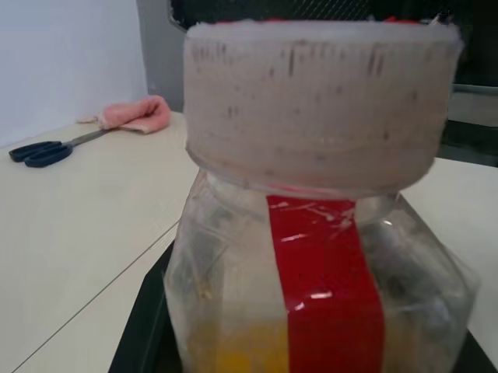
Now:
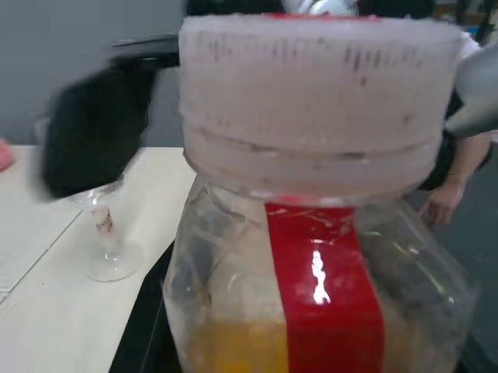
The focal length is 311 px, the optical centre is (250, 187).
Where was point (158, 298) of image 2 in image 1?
on the gripper
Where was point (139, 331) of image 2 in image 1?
on the gripper
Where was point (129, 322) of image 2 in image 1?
on the gripper
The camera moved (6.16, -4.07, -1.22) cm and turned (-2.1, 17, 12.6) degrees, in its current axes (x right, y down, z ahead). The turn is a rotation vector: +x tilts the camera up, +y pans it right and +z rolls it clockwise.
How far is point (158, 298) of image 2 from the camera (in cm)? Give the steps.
Same point in image 1: it moves with the camera, so can't triangulate
Estimated depth ≈ 6.4 cm
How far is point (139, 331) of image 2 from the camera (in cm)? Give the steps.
Same point in image 1: it moves with the camera, so can't triangulate
Estimated depth ≈ 5.8 cm
